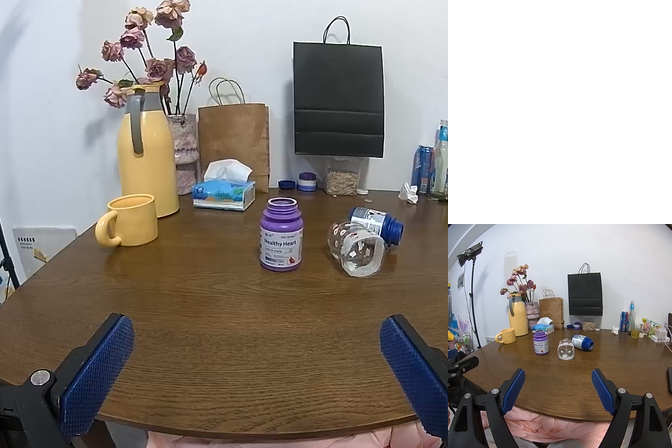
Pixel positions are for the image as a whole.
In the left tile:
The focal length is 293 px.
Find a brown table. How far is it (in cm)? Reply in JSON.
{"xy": [258, 333], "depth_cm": 30.3}
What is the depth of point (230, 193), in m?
0.674
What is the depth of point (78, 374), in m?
0.066
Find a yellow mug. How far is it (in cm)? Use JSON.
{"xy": [128, 220], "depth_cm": 48.8}
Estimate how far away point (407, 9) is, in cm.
66.1
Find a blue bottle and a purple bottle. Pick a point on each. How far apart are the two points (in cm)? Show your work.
Blue bottle: pixel (379, 222), depth ≈ 46.6 cm
Purple bottle: pixel (280, 234), depth ≈ 40.0 cm
Gap across the image ≈ 17.8 cm
Depth gap = 46.6 - 40.0 = 6.6 cm
Total distance = √(gap across the image² + depth gap²) = √(17.8² + 6.6²) = 19.0 cm
